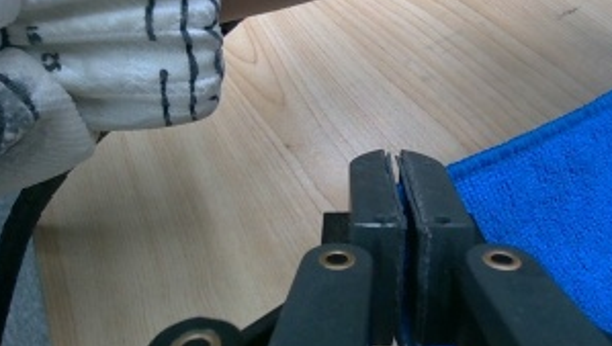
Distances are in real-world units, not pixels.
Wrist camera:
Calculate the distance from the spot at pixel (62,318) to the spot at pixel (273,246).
I get 85 mm.

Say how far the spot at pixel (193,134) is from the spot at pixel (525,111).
About 165 mm apart.

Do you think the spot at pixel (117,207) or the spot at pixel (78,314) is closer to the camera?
The spot at pixel (78,314) is nearer the lens.

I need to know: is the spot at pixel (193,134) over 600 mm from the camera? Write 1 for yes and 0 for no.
0

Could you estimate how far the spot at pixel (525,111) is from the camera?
Somewhere near 205 mm.

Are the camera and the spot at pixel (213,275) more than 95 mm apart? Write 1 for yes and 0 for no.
1

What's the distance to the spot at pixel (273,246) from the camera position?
It's roughly 186 mm from the lens.

